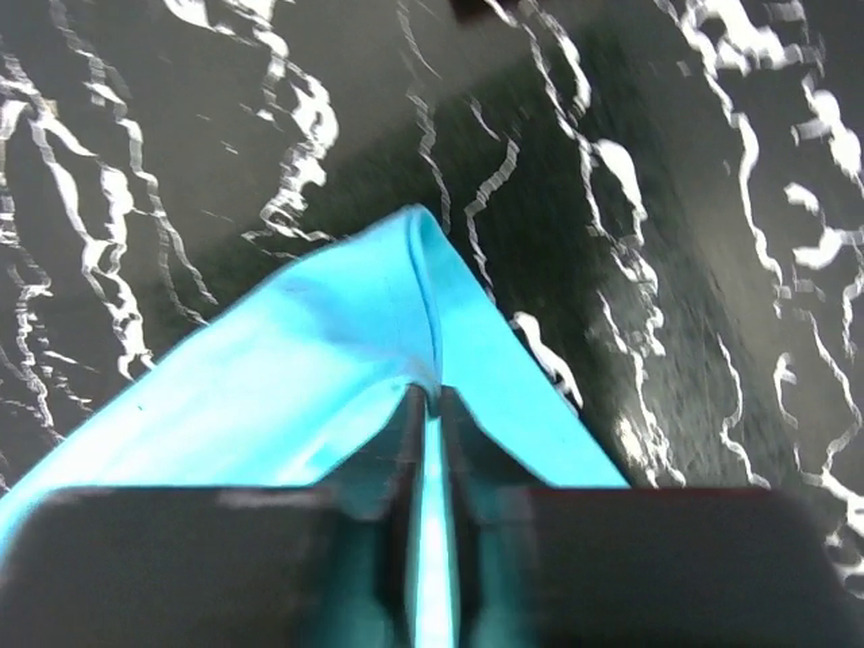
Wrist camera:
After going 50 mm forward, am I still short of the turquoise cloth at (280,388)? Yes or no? No
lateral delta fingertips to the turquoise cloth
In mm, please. left: 60
